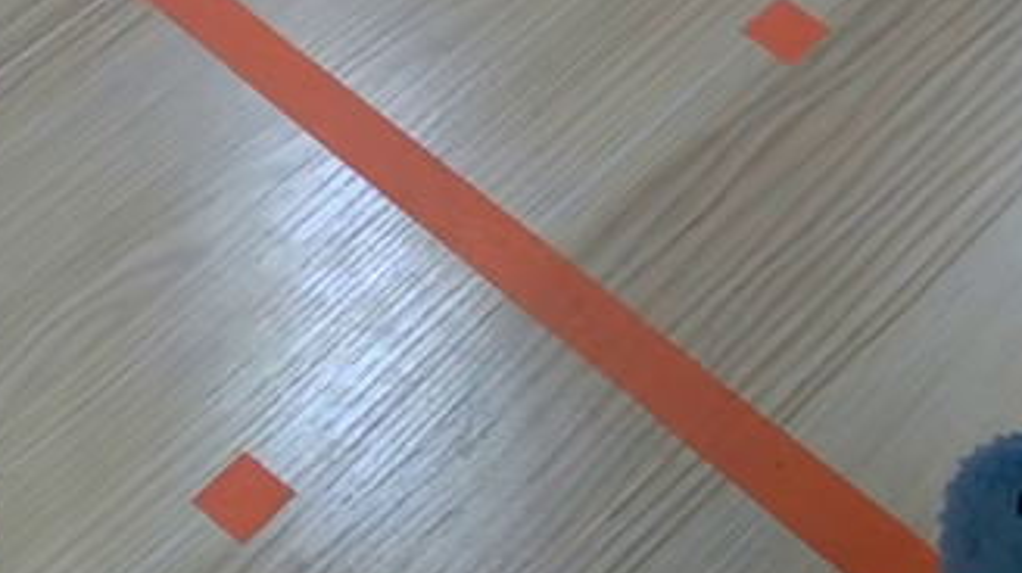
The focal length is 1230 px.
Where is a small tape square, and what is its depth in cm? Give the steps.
Pixel: (244, 496)
Endpoints: (217, 525), (270, 472)
Apparent span = sqrt((270 - 217)**2 + (525 - 472)**2) = 75 px
Physical span ~ 2.0 cm
Distance = focal length * physical span / apparent span = 1230 * 2.0 / 75 = 32.8 cm
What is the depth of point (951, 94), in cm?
34.4
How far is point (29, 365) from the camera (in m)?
0.348
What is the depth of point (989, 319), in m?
0.316
